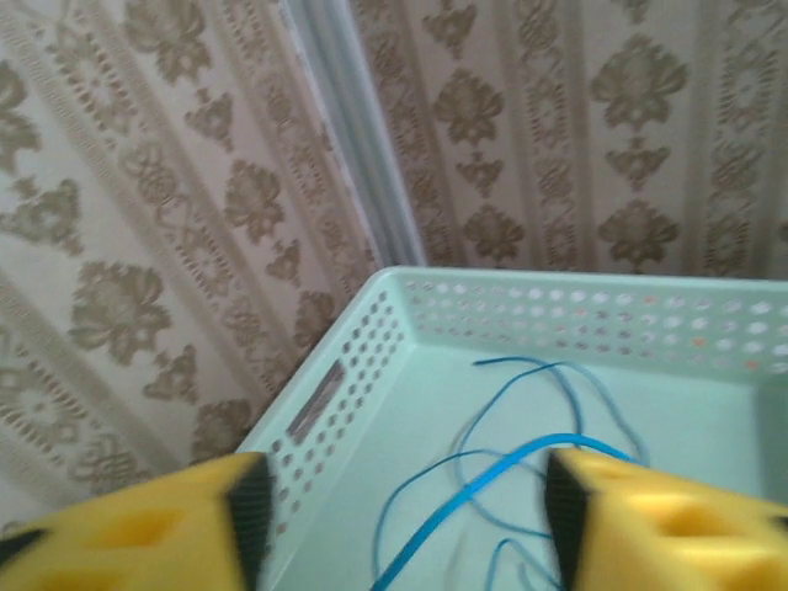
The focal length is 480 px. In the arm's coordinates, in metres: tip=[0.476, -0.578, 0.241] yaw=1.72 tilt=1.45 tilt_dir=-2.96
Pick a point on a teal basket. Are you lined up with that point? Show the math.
Teal basket: pixel (687, 353)
Where the gripper would land, going straight down: below the image
Gap right in the image ≈ 0.146 m
Gap up in the image ≈ 0.187 m
Image right, in the arm's axes = (cos(yaw), sin(yaw)) = (cos(1.72), sin(1.72)) = (-0.149, 0.989)
Image up, in the arm's axes = (-sin(yaw), cos(yaw)) = (-0.989, -0.149)
Move = gap right * image right + gap up * image up = 0.146 * (-0.149, 0.989) + 0.187 * (-0.989, -0.149) = (-0.207, 0.117) m
Goal = tip + move = (0.476, -0.578) + (-0.207, 0.117) = (0.269, -0.461) m
Length of the move = sqrt((-0.207)^2 + 0.117^2) = 0.238 m
Lined up (within 0.02 m)? 0.238 >= 0.02, so no
